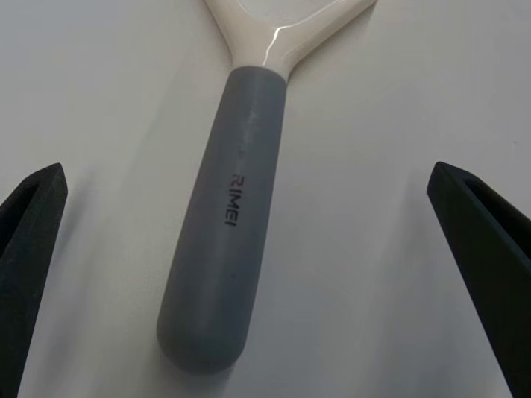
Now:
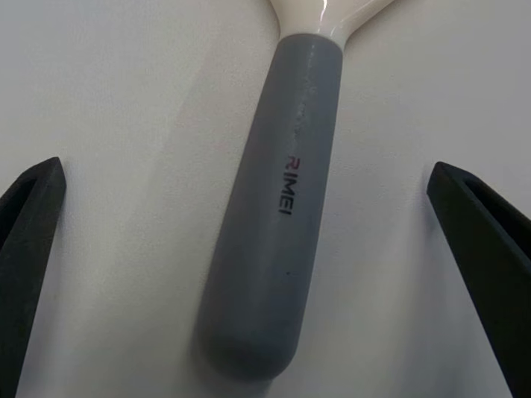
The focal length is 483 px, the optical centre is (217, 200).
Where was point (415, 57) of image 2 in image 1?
[355, 82]
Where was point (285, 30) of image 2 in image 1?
[235, 61]
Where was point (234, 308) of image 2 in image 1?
[187, 308]
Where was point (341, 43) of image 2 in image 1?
[285, 74]
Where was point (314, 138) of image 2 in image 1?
[258, 158]
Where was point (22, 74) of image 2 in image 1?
[5, 107]
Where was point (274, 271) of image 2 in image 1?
[221, 275]
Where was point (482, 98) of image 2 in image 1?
[417, 117]
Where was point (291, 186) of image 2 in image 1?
[236, 201]
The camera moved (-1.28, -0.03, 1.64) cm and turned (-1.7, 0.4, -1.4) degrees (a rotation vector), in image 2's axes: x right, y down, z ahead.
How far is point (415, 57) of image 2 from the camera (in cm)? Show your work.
Same point in image 1: (355, 82)
Lens distortion: small
Without the rotation = (355, 82) rotated by (1.7, -0.4, 1.4) degrees = (355, 70)
Parallax in x = 355 - 415 = -60 px
Pixels from centre = 355 - 217 = 138 px
Depth = (focal length × move right - pixels from centre × move ahead) / parallax = (483 × (-1.28) - 138 × 1.64) / (-60) = (-618.24 - 226.32) / (-60) = -844.56 / (-60) = 14.1 cm
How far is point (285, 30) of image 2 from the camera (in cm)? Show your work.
Same point in image 1: (235, 61)
Lens distortion: small
Without the rotation = (235, 61) rotated by (1.7, -0.4, 1.4) degrees = (235, 46)
Parallax in x = 235 - 285 = -50 px
Pixels from centre = 235 - 217 = 18 px
Depth = (focal length × move right - pixels from centre × move ahead) / parallax = (483 × (-1.28) - 18 × 1.64) / (-50) = (-618.24 - 29.52) / (-50) = -647.76 / (-50) = 13.0 cm
